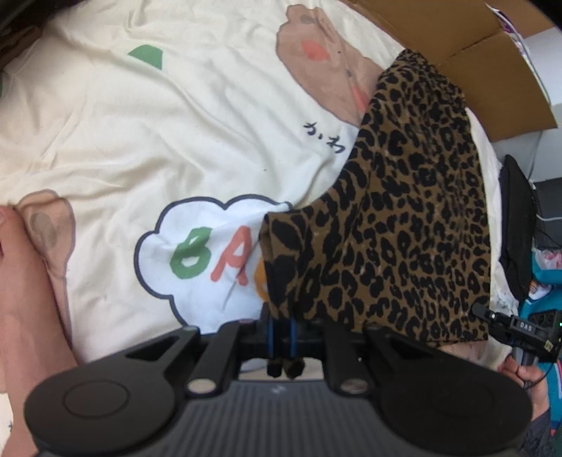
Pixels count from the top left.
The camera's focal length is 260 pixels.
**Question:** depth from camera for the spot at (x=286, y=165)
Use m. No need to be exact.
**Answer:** around 0.20 meters

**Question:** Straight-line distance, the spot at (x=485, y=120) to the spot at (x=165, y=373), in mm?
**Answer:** around 682 millimeters

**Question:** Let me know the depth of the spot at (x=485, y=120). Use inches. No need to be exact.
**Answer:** around 16 inches

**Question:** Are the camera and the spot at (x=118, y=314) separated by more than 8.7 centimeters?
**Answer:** yep

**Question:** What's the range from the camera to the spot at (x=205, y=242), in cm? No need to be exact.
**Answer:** around 17 centimeters

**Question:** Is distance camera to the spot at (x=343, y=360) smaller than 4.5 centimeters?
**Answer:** nope

